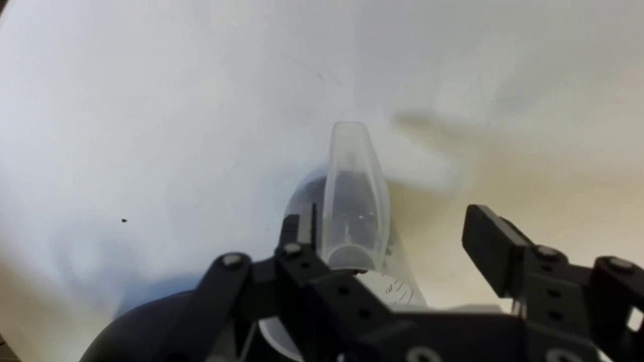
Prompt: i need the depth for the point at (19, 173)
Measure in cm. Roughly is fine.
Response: 23 centimeters

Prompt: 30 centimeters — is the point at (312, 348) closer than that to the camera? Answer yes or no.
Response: Yes

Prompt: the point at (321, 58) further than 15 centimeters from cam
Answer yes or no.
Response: Yes

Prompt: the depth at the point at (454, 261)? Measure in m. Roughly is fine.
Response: 0.29 meters

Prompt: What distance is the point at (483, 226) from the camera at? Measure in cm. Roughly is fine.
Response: 15 centimeters

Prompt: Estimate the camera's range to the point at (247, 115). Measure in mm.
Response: 212 millimeters

